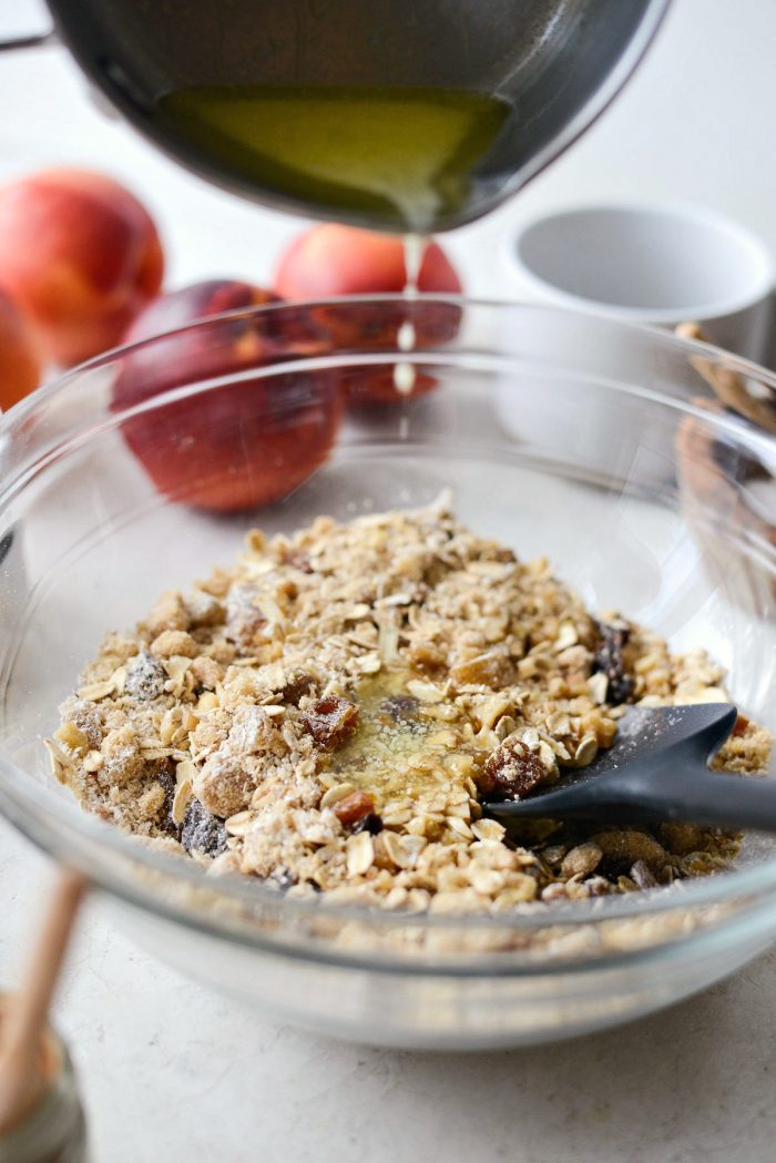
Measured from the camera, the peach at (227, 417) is 57.4 centimeters away.
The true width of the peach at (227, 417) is 7.3 centimeters.
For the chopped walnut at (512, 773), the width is 1.5 centimeters.
